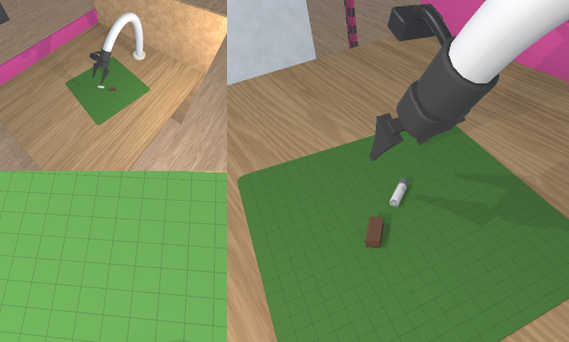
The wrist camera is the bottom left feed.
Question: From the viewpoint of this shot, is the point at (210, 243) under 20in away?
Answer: Yes.

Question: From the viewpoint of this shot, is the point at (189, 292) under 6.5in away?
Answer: No.

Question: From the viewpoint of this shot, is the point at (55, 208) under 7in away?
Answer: No.

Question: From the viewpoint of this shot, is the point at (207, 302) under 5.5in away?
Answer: No.

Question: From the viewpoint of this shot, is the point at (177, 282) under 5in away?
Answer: No.

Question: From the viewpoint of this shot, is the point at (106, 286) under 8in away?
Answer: No.

